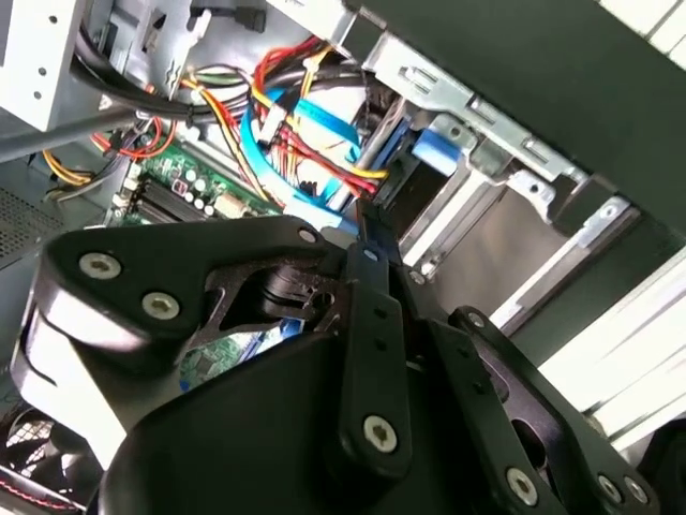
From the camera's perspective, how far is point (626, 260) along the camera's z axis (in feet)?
0.468

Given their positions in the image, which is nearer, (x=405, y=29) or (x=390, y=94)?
(x=405, y=29)

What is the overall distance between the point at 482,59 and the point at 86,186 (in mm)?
312

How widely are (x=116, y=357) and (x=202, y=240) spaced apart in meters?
0.030

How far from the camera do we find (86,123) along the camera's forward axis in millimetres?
246

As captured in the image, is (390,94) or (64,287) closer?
(64,287)

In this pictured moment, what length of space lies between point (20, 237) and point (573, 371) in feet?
1.490

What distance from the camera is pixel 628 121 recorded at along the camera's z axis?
4.90 inches

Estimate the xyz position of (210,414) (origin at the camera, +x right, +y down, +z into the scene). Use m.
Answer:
(-0.020, 0.024, 0.063)

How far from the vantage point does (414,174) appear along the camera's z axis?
162mm

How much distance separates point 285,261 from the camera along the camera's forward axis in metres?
0.106

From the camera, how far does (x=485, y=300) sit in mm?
240

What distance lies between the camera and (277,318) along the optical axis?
0.110 metres

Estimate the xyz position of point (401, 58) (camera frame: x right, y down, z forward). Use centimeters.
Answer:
(1.9, -6.1, 13.1)

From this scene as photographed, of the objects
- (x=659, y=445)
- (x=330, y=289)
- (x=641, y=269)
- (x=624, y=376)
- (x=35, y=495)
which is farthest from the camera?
(x=659, y=445)

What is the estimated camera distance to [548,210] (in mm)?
153

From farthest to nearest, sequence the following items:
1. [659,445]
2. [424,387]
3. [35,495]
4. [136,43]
[659,445]
[35,495]
[136,43]
[424,387]

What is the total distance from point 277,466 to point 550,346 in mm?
136

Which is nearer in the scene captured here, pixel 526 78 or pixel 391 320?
pixel 391 320

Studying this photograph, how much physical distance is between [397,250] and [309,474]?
0.289 feet

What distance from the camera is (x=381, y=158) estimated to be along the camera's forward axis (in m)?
0.165

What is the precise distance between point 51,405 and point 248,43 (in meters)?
0.275

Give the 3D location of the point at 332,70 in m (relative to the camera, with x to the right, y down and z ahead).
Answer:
(-0.005, -0.100, 0.229)
